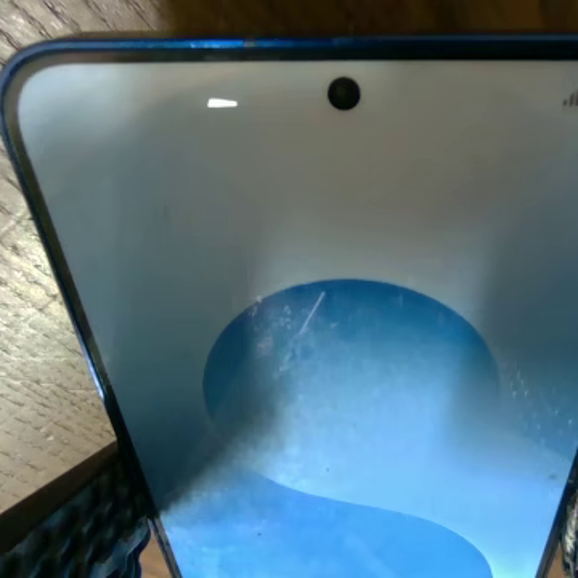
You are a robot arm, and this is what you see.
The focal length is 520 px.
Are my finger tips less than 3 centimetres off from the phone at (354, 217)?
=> No
